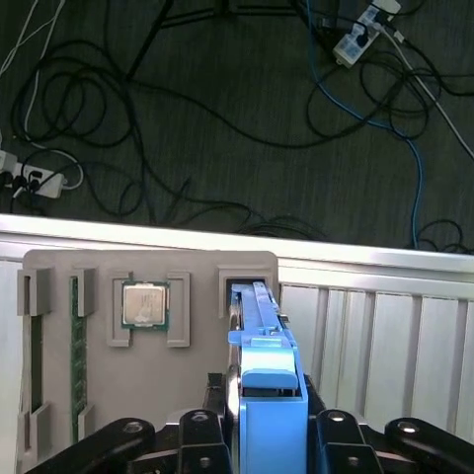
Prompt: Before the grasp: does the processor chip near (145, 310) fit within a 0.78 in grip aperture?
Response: no

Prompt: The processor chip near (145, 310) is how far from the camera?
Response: around 302 mm

